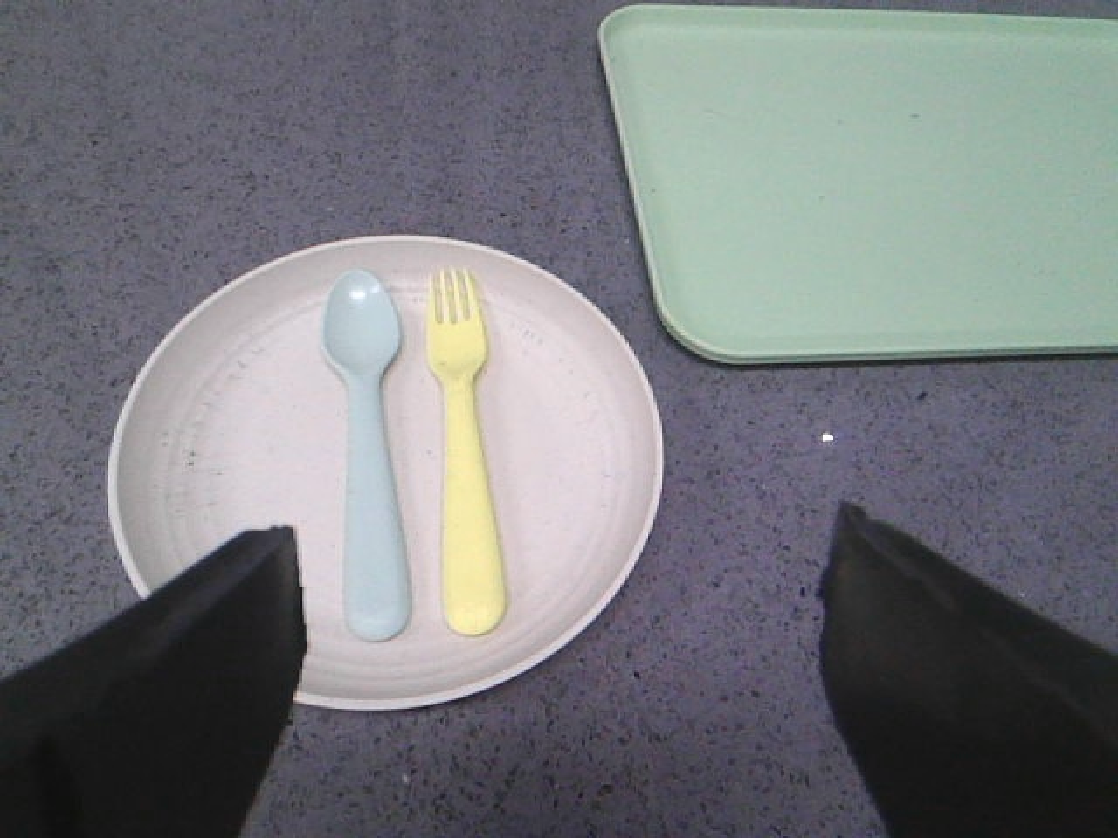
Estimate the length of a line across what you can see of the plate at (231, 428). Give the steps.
Real span ≈ 19.7 cm
Opposite edges: (180, 321), (603, 607)
Span in pixels = √((603 − 180)² + (607 − 321)²) = 511 px
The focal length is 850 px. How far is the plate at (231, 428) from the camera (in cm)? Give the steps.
Depth = focal length × real span / span in pixels = 850 × 19.7 / 511 = 32.8 cm
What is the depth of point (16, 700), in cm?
6.8
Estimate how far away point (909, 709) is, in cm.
9.1
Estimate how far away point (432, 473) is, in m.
0.34
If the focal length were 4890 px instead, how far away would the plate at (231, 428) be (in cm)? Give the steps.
Depth = focal length × real span / span in pixels = 4890 × 19.7 / 511 = 188.5 cm
